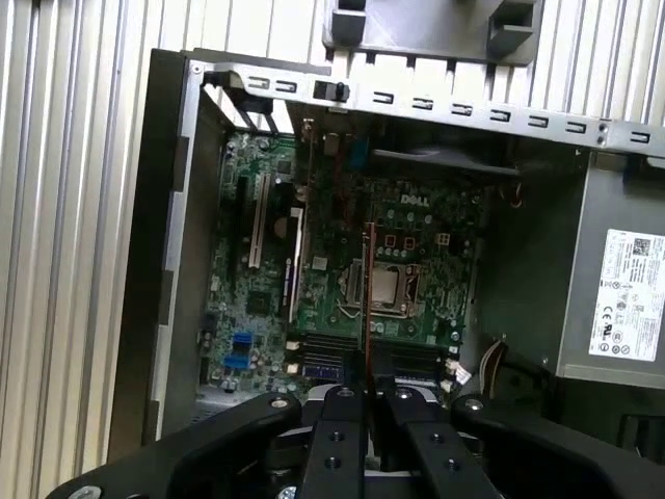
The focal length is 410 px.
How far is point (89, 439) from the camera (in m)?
0.403
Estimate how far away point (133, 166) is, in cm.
39.3
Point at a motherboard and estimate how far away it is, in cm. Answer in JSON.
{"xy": [277, 191], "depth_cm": 38.1}
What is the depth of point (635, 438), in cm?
25.9
